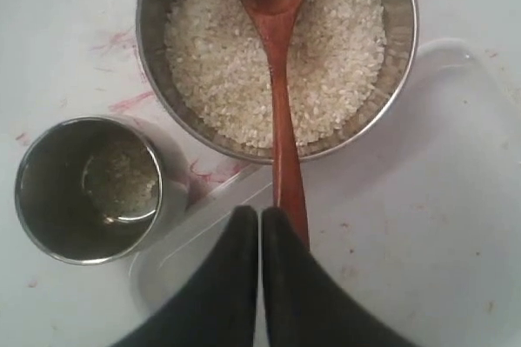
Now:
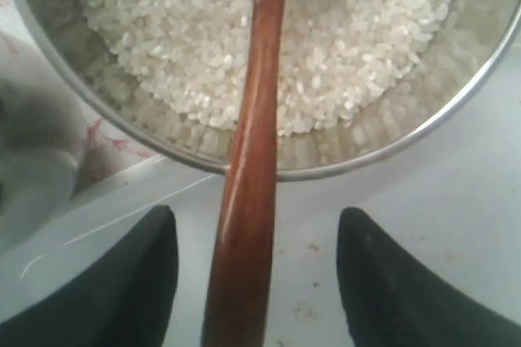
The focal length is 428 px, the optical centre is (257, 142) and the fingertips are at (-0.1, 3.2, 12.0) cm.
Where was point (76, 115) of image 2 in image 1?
[183, 160]
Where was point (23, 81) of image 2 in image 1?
[155, 142]
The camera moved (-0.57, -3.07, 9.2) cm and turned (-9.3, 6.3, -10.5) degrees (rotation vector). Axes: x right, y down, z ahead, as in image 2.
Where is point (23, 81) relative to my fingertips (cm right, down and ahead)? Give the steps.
Match in image 1: (155, 142)
Lens distortion: small
With the camera's turn undone = (155, 142) rotated by (9.3, -6.3, 10.5) degrees = (110, 47)
Disparity in x = 110 − 23 = 87 px
Pixels from centre = 110 − 257 = -147 px
Depth = (focal length × move right − pixels from centre × move ahead) / disparity = (428 × (-0.57) − (-147) × 9.2) / 87 = (-243.96 − (-1352.4)) / 87 = 1108.44 / 87 = 12.7 cm
Right of the camera = (x − centre x) × depth / focal length = (23 − 257) × 12.7 / 428 = -6.9 cm
Down from the camera = (y − centre y) × depth / focal length = (81 − 142) × 12.7 / 428 = -1.8 cm
From the fingertips = (right, down, depth) − fingertips = (-6.9, -1.8, 12.7) − (-0.1, 3.2, 12.0) = (-6.8, -5.0, 0.7) cm
If I closed now, would that point be between the fingertips? no
